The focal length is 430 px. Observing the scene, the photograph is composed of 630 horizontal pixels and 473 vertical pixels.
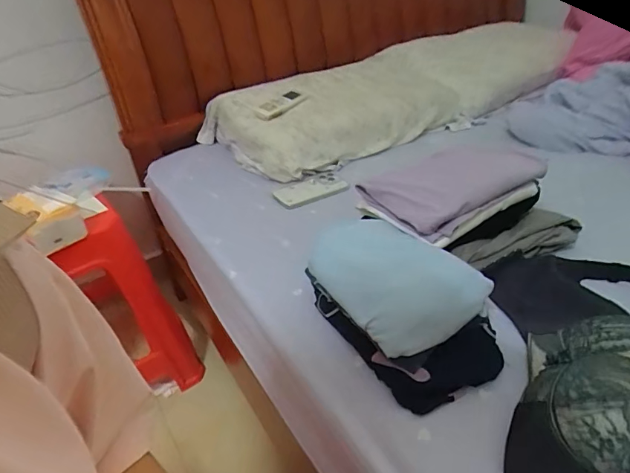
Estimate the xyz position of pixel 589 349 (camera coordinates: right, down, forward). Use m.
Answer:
(0.265, 0.109, 0.416)

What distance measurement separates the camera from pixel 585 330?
0.433 metres

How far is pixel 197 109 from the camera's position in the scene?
42.38 inches

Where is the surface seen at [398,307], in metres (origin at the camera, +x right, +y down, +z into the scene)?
(0.090, 0.076, 0.464)

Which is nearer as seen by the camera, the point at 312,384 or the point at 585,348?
the point at 585,348

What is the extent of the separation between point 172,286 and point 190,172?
497mm

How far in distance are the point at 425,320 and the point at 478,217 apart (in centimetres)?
20.0

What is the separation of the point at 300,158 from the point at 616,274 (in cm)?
56.3

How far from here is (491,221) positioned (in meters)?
0.604

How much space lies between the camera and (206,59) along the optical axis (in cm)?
111.4

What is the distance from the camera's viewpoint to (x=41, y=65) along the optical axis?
3.313 feet

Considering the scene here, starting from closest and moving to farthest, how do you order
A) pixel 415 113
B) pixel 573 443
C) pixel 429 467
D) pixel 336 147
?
pixel 573 443 < pixel 429 467 < pixel 336 147 < pixel 415 113

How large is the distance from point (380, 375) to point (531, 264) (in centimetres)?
27.3

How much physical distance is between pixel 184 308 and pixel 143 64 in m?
0.705

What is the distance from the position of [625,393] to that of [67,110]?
1.194 m

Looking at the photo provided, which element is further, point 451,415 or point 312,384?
point 312,384

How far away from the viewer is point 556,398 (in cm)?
39.8

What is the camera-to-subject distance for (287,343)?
576mm

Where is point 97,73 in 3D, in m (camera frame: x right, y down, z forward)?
(-0.496, -0.372, 0.982)

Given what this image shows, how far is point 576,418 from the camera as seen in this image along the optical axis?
37.8cm

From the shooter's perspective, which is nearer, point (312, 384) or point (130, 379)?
point (130, 379)

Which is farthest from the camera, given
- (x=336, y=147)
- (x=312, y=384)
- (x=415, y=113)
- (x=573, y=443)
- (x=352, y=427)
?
(x=415, y=113)

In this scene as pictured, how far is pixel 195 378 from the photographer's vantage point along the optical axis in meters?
1.102
